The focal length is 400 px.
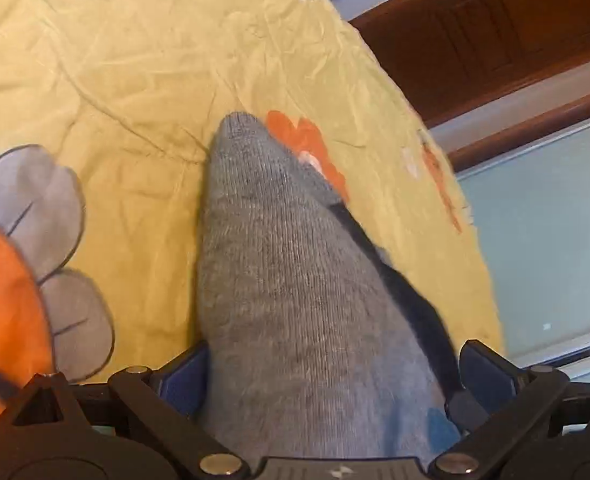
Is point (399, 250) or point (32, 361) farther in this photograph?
point (399, 250)

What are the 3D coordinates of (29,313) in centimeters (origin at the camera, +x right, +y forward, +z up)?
(-8.3, 10.4, -2.2)

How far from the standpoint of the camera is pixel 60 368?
0.106 m

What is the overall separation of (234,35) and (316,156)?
117 mm

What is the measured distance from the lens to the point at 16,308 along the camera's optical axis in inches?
3.97

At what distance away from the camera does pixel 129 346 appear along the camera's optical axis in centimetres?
13.2

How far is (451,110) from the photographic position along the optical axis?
244.3 centimetres

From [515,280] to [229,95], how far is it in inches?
41.13

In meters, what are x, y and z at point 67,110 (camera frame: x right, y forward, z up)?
(-0.093, 0.139, 0.052)

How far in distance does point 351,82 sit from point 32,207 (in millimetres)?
415

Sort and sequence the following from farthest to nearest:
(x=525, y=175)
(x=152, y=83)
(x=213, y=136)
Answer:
(x=525, y=175) → (x=213, y=136) → (x=152, y=83)

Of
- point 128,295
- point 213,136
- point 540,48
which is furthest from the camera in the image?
point 540,48

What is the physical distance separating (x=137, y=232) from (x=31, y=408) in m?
0.089

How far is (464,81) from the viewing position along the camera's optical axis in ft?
7.413

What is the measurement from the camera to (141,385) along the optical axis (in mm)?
88

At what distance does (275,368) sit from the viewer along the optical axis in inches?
4.99

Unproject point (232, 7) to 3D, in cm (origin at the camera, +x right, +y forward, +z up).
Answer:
(-5.6, 28.9, 18.9)

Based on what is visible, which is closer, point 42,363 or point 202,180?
point 42,363

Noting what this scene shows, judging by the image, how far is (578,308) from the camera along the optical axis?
840mm

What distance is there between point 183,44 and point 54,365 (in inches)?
7.80

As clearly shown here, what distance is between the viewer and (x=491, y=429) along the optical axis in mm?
65

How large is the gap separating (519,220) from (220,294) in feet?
4.017

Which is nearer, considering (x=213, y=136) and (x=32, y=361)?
(x=32, y=361)
